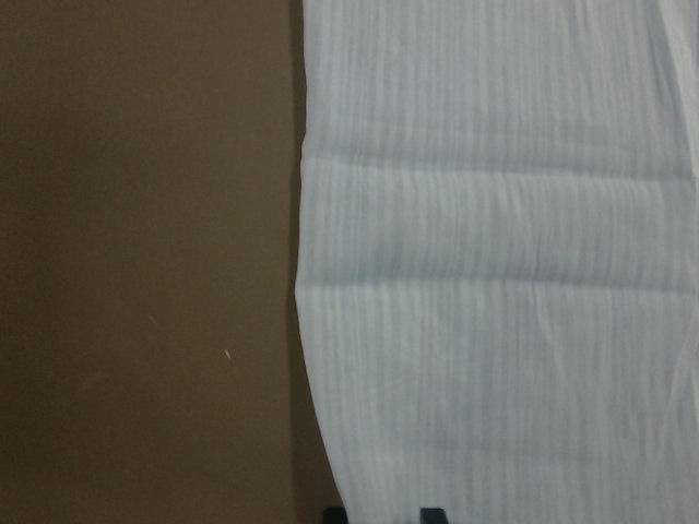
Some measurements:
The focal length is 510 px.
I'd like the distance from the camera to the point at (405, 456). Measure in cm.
approximately 16.2 centimetres
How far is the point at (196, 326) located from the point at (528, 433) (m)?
approximately 0.114 metres
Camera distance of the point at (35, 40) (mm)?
approximately 168 millimetres
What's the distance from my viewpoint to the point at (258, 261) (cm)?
approximately 16.6 centimetres
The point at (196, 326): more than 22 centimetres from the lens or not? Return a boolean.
false
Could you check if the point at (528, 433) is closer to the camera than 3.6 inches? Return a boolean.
false
